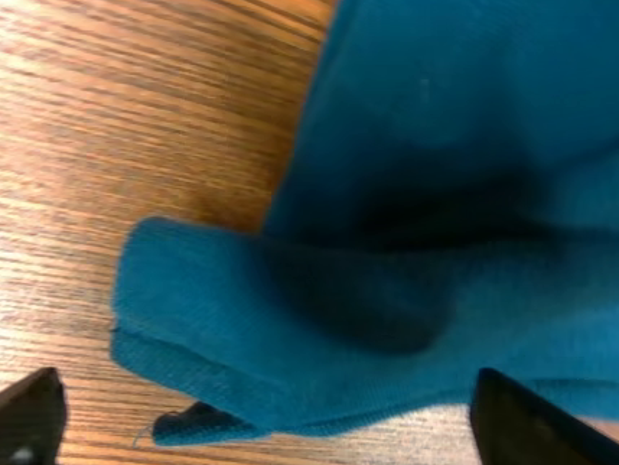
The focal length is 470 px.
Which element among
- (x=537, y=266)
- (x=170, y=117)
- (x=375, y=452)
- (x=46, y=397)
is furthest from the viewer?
(x=375, y=452)

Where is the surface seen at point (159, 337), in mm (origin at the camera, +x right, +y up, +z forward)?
(-37, -25, 112)

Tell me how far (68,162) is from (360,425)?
0.118 m

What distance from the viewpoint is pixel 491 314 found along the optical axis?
137mm

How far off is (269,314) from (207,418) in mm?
43

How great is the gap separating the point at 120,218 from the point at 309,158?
4.8cm

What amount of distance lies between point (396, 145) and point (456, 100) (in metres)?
0.018

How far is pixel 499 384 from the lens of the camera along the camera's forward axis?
8.8cm

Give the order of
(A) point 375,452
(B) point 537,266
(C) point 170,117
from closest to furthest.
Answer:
(C) point 170,117
(B) point 537,266
(A) point 375,452

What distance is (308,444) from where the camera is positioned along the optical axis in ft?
0.502

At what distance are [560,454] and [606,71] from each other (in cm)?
10.4

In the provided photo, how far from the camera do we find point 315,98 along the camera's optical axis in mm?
111

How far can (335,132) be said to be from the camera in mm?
115

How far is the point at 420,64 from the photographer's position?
11.3 cm

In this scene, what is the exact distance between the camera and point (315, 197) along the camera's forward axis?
12.0cm

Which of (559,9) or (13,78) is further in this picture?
(559,9)

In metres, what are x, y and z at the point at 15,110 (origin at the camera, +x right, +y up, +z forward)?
(-0.063, 0.026, 0.095)

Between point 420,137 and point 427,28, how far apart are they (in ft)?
0.085

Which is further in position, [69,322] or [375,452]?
[375,452]

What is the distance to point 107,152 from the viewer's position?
0.339 ft

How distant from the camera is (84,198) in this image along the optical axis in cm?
10.5

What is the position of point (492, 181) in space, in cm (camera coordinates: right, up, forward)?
(5.0, 1.4, 13.3)

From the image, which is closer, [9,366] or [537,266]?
[9,366]
